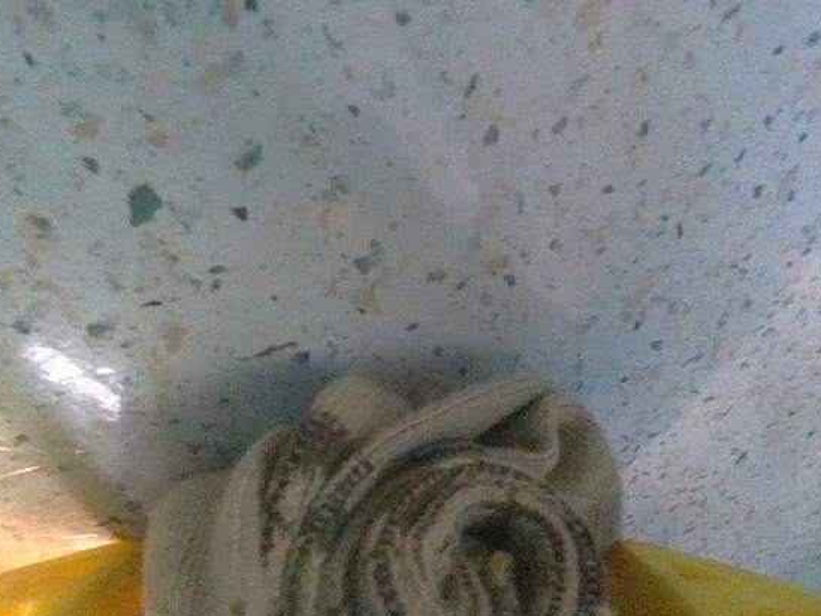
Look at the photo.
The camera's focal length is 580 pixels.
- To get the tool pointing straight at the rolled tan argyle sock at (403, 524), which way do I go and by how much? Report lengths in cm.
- Move the gripper 0.3 centimetres right and 2.0 centimetres up.
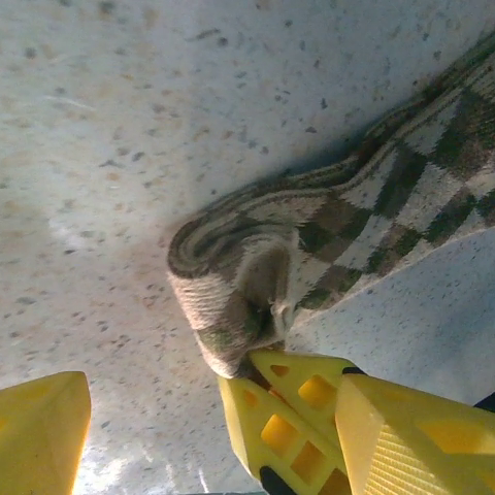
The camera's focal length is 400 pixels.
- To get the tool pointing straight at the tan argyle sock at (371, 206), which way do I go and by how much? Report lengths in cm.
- Move the gripper 5.2 centimetres right and 2.5 centimetres up.
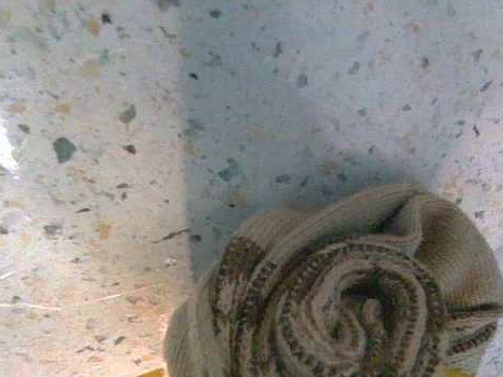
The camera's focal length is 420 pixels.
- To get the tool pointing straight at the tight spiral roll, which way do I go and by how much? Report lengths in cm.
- Move the gripper 0.9 centimetres right and 2.3 centimetres up.
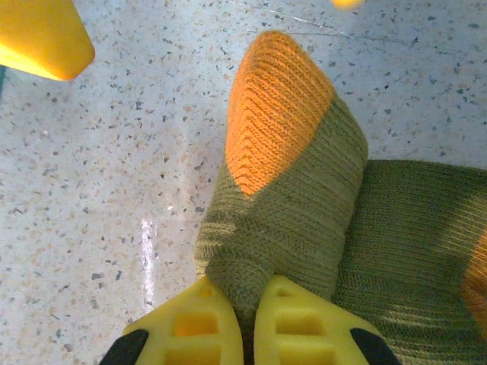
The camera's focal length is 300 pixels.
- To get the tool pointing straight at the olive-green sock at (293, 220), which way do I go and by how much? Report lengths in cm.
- Move the gripper 1.4 centimetres right and 2.1 centimetres up.
